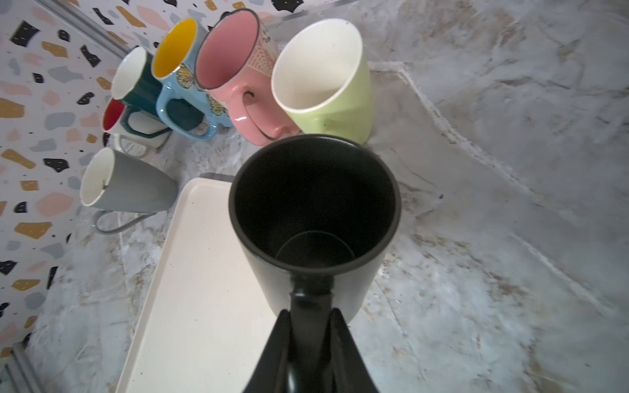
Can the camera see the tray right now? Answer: Yes
